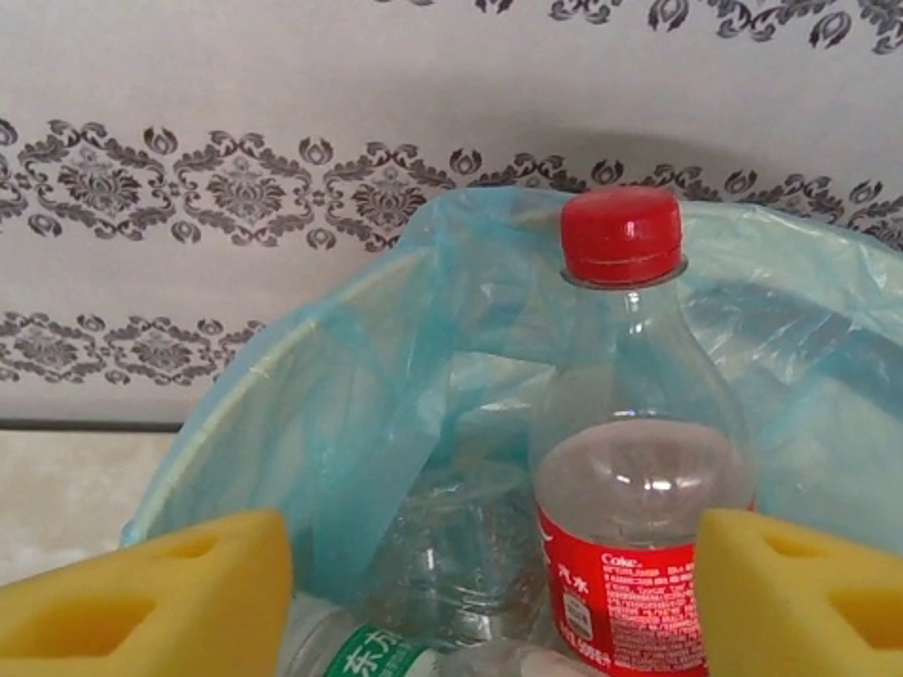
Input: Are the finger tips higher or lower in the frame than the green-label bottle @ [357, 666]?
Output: higher
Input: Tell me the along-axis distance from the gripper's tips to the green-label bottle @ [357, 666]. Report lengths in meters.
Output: 0.055 meters
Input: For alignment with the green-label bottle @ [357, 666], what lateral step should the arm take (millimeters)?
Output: 34 millimeters to the left
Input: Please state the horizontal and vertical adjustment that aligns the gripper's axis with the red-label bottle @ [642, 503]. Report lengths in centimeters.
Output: 4.0 centimeters to the right / 7.0 centimeters down
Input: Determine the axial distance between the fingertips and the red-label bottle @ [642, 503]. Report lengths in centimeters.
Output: 8.0 centimeters
